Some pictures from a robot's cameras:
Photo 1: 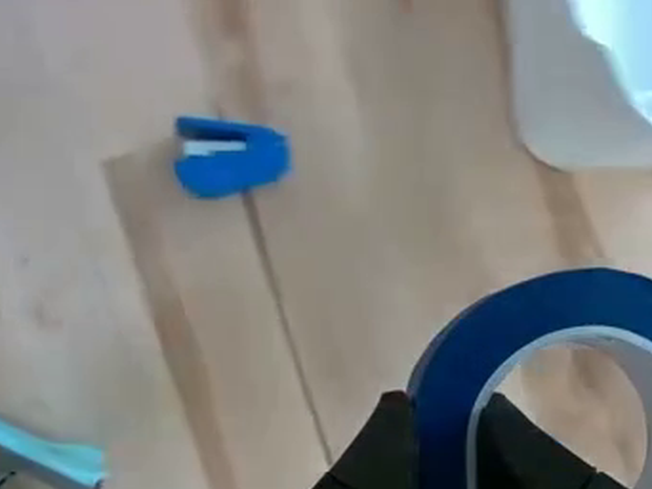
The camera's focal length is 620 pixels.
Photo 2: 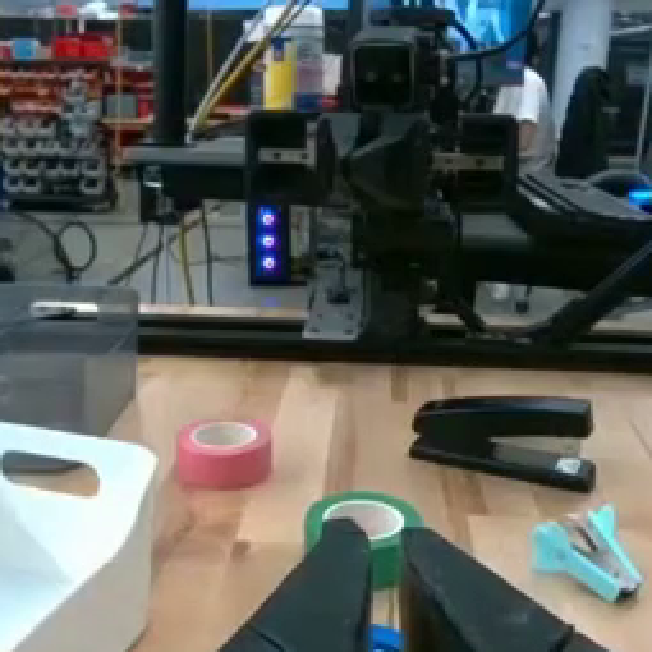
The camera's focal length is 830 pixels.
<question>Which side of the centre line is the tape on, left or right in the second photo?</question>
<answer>Left</answer>
